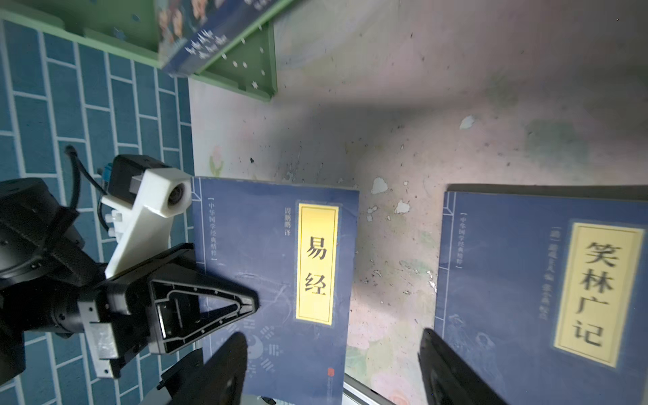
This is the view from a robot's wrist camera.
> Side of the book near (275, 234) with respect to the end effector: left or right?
Left
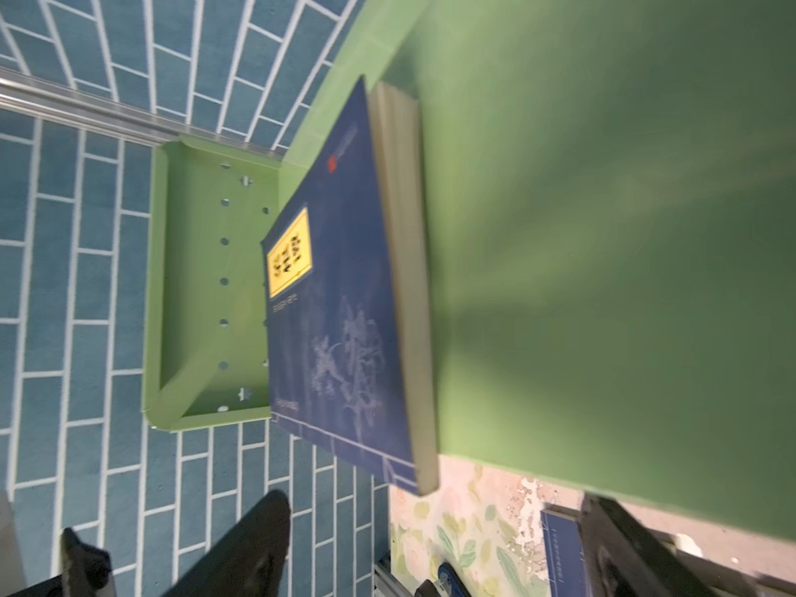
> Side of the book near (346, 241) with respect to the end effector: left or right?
Left
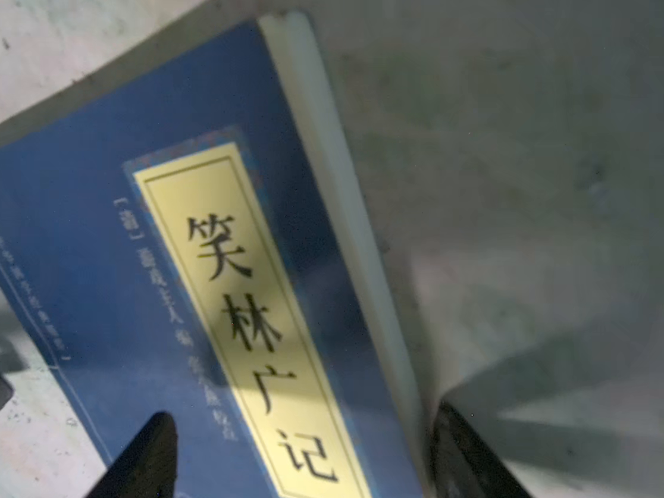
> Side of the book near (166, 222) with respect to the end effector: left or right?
Left
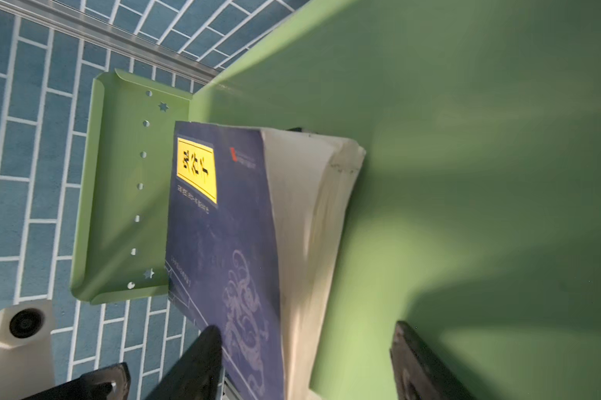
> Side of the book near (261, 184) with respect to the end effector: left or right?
Left
